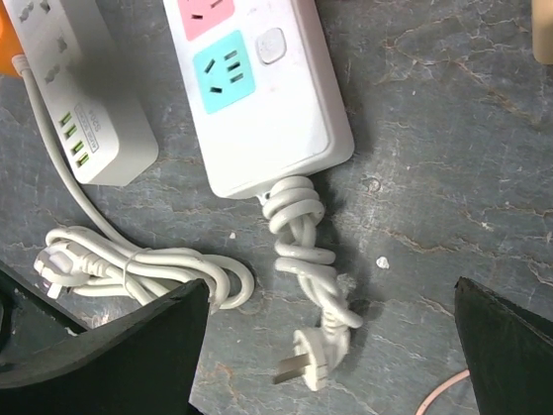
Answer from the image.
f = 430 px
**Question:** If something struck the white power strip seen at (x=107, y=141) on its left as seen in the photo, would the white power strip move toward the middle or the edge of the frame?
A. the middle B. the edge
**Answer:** A

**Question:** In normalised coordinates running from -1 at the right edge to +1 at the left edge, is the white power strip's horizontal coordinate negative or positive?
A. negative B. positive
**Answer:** B

